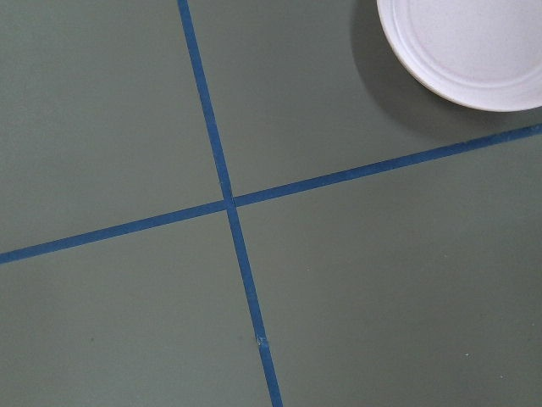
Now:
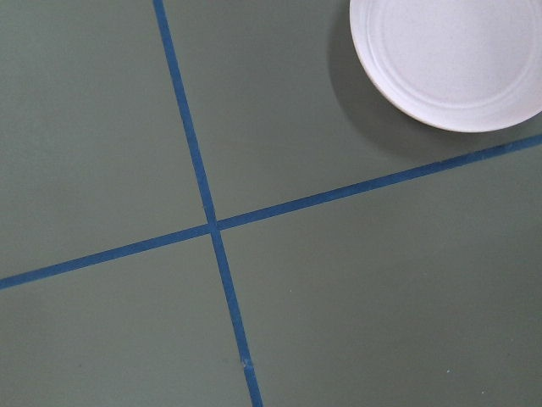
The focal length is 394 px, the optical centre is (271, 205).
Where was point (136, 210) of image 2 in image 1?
[151, 184]
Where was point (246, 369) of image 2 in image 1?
[260, 347]
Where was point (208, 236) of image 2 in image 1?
[224, 212]
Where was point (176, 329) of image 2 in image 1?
[190, 306]
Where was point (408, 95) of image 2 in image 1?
[434, 72]
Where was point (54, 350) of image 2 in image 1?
[65, 324]
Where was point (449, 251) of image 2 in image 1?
[470, 234]
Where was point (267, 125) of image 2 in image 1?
[287, 101]
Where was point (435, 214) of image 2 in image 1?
[457, 196]
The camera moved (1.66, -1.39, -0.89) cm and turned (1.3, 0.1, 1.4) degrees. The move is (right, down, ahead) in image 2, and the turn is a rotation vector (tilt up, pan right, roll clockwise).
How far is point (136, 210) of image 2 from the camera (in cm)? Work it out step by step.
Match in image 1: (151, 184)
Lens distortion: small
With the camera's turn undone = (151, 184) rotated by (-1.3, -0.1, -1.4) degrees = (150, 196)
Parallax in x = 150 − 136 = 14 px
Pixels from centre = 150 − 271 = -121 px
Depth = (focal length × move right − pixels from centre × move ahead) ÷ parallax = (394 × 1.66 − (-121) × (-0.89)) ÷ 14 = (654.04 − 107.69) ÷ 14 = 546.35 ÷ 14 = 39.0 cm
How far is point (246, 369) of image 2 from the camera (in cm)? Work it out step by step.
Match in image 1: (260, 347)
Lens distortion: small
With the camera's turn undone = (260, 347) rotated by (-1.3, -0.1, -1.4) degrees = (263, 357)
Parallax in x = 263 − 246 = 17 px
Pixels from centre = 263 − 271 = -8 px
Depth = (focal length × move right − pixels from centre × move ahead) ÷ parallax = (394 × 1.66 − (-8) × (-0.89)) ÷ 17 = (654.04 − 7.12) ÷ 17 = 646.92 ÷ 17 = 38.1 cm
